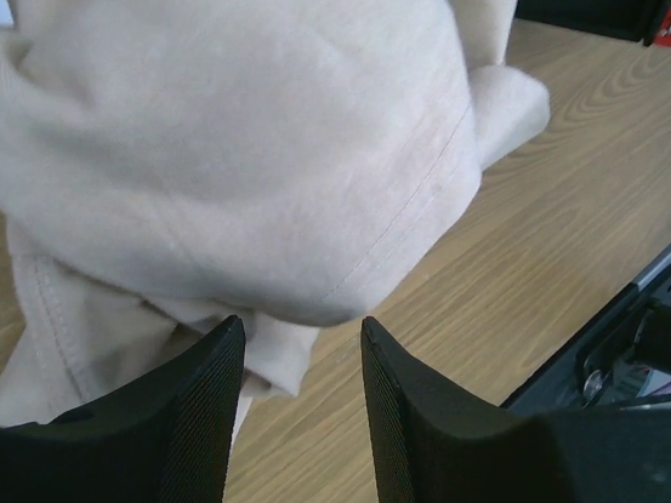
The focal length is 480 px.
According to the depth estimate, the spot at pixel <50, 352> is 12 centimeters from the camera.
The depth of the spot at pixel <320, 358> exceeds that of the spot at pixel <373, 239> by 11 centimeters.
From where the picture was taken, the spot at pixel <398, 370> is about 10 centimeters away.
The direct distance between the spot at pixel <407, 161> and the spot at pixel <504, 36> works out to 8 centimeters.
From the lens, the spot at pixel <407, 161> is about 14 centimeters away.
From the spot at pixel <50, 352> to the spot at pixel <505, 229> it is 27 centimeters.
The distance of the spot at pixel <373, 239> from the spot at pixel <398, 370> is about 5 centimeters.
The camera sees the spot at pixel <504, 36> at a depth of 18 centimeters.
